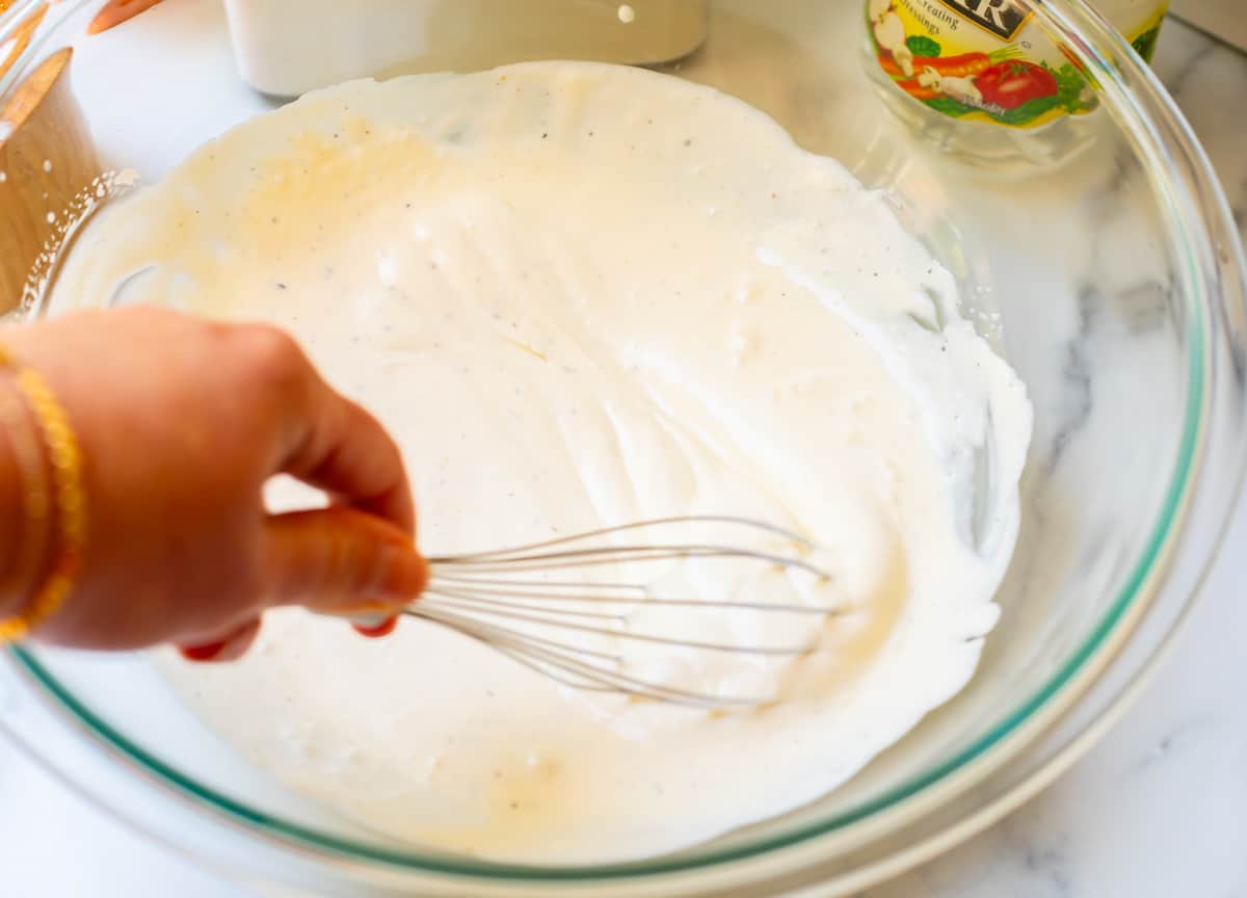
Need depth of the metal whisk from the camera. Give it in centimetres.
48.4
